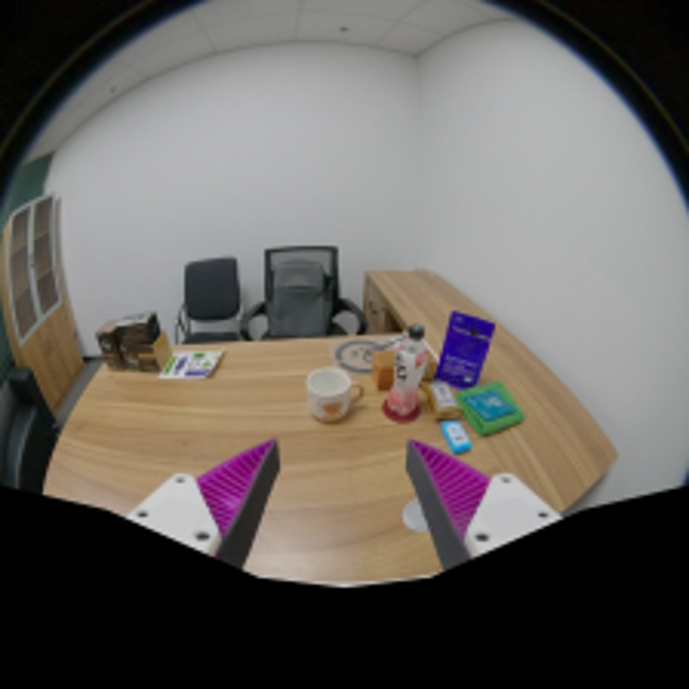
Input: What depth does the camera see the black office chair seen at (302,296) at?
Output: 1347 mm
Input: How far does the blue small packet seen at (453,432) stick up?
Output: 24 mm
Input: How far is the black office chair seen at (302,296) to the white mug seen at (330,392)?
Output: 842 mm
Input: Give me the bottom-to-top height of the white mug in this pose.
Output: 86 mm
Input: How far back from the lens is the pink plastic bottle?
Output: 501 mm
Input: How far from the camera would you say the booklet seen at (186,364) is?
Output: 712 mm
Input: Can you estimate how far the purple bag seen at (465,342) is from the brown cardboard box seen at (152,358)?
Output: 866 mm
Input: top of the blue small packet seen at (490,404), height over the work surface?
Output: 34 mm
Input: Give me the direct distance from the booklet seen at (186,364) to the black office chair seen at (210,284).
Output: 951 mm
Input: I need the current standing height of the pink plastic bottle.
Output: 206 mm
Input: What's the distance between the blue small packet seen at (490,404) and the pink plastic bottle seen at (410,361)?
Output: 259 mm
